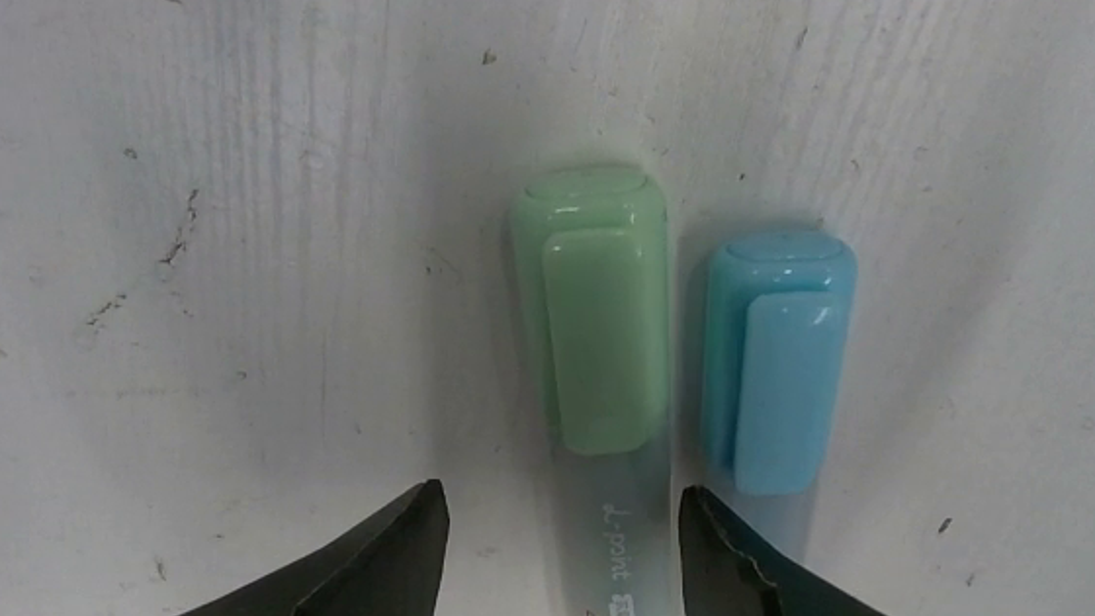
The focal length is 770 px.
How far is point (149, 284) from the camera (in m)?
0.13
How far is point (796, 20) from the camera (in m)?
0.11
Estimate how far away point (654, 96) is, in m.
0.11
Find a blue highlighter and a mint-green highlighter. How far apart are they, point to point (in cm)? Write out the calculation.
Blue highlighter: at (781, 284), depth: about 11.8 cm
Mint-green highlighter: at (585, 225), depth: about 11.0 cm
Difference across the image: about 3.1 cm
Depth difference = 11.8 - 11.0 = 0.8 cm
Total distance = sqrt(difference across the image^2 + depth difference^2) = sqrt(3.1^2 + 0.8^2) = 3.2 cm
